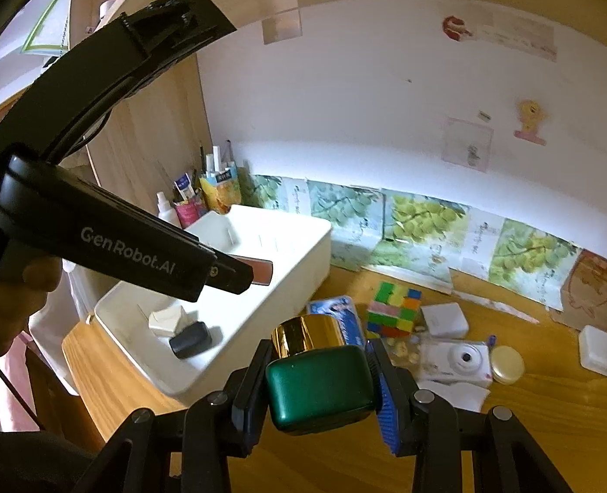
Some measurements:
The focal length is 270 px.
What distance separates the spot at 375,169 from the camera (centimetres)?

42.9

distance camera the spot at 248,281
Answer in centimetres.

15.1

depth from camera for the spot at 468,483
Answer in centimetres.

14.2

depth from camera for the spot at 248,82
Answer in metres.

0.463

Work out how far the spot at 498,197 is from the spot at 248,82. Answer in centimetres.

49.6

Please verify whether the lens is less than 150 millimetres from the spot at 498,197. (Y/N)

N

